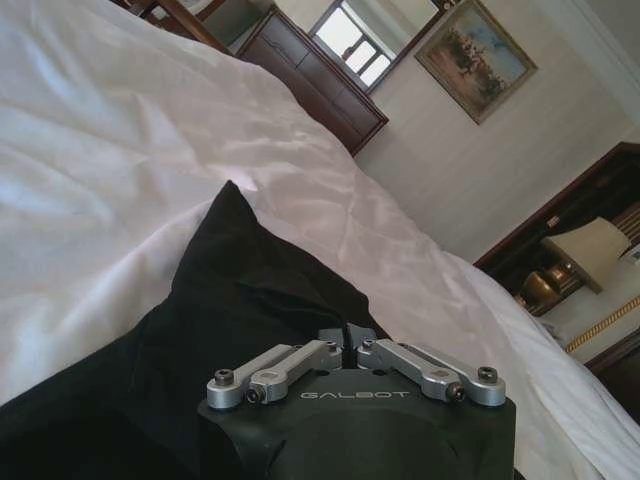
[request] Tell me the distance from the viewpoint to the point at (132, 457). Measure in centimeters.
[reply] Around 15.1 centimeters.
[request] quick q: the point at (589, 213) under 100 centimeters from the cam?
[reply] No
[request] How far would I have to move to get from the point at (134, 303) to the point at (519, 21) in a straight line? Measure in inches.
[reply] approx 146.9 inches
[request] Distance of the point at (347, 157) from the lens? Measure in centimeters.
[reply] Somewhere near 130.4 centimeters.
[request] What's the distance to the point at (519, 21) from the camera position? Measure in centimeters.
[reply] I'd say 305.2 centimeters.
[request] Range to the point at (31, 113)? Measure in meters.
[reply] Estimated at 0.261 meters.
